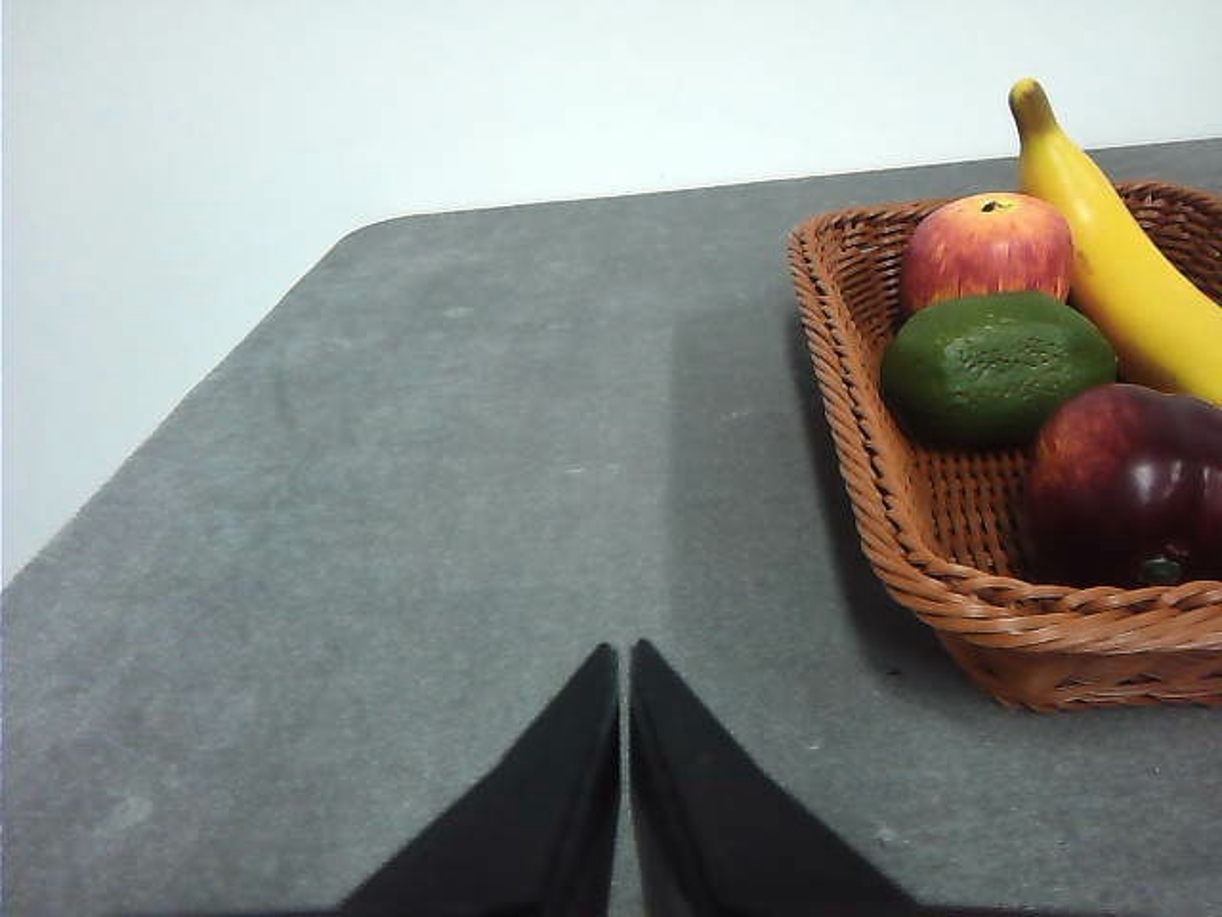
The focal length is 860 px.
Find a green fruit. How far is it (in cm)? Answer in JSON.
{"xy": [978, 367], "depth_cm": 30.8}
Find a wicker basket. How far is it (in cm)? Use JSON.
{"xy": [1041, 644], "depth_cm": 19.6}
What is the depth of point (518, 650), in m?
0.29
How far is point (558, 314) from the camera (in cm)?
51.6
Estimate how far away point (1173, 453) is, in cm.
23.5
